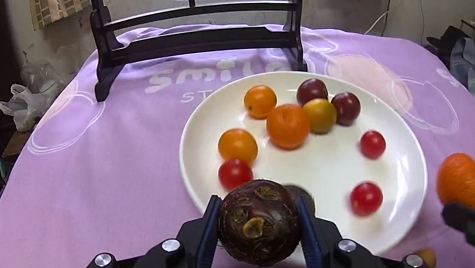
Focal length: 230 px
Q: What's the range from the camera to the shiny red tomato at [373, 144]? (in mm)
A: 225 millimetres
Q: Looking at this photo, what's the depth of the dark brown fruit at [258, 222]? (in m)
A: 0.098 metres
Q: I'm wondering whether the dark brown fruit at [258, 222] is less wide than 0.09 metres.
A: yes
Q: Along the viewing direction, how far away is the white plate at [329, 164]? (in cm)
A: 23.3 centimetres
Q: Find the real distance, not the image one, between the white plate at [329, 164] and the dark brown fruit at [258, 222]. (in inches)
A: 6.1 inches
